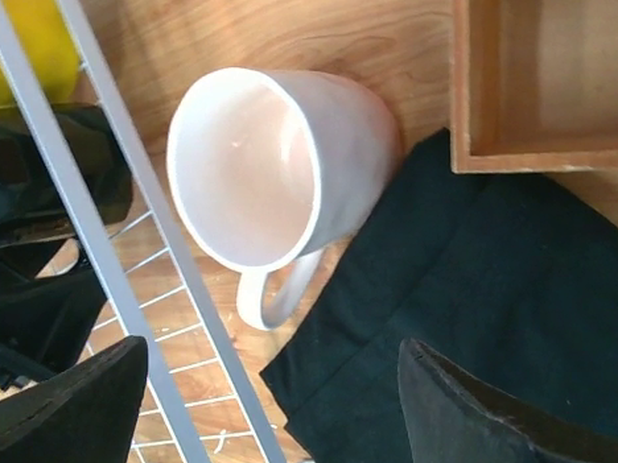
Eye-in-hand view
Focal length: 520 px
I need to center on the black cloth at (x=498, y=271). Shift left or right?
right
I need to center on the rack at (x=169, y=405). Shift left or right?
left
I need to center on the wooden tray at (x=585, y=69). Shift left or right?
right
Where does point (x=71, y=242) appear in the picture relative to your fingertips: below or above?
above
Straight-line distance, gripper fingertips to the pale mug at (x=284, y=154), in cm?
approx. 18.0 centimeters
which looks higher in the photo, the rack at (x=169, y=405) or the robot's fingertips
the robot's fingertips
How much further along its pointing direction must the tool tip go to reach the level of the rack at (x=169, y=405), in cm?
approx. 4.9 centimeters
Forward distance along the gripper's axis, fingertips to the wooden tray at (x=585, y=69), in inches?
approx. 4.8 inches
